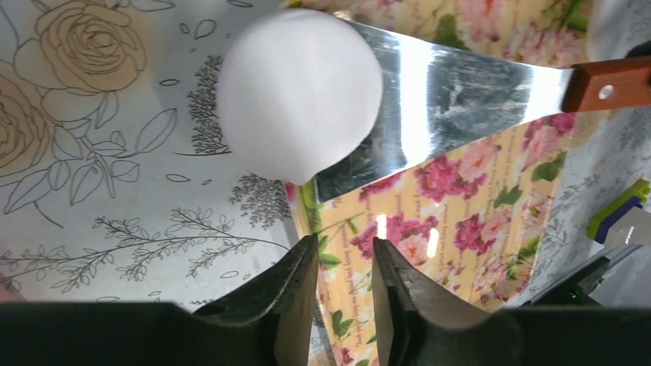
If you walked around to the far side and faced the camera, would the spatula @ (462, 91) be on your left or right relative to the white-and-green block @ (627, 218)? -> right
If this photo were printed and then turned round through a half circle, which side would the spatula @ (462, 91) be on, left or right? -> left
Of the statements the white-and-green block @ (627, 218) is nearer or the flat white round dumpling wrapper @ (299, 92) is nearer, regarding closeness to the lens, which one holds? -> the flat white round dumpling wrapper is nearer
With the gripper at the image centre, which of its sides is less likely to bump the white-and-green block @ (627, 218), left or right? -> left
